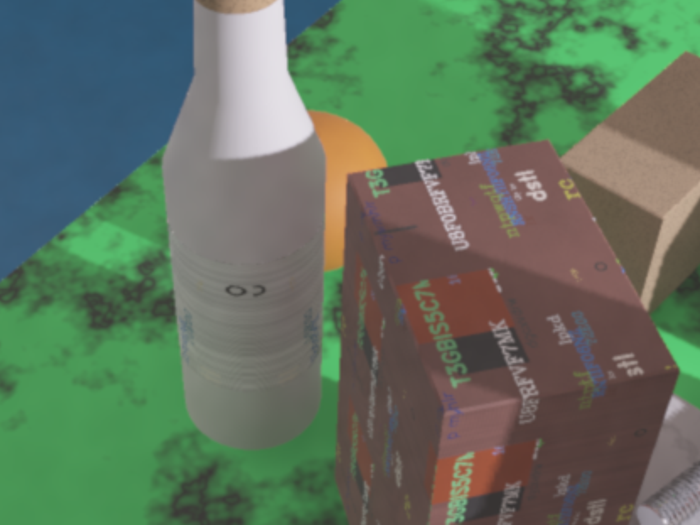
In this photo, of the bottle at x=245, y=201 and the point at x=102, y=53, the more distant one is the point at x=102, y=53.
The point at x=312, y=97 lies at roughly 719 millimetres from the camera.
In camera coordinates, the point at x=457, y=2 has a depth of 782 millimetres.
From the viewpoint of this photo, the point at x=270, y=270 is 479 millimetres away.
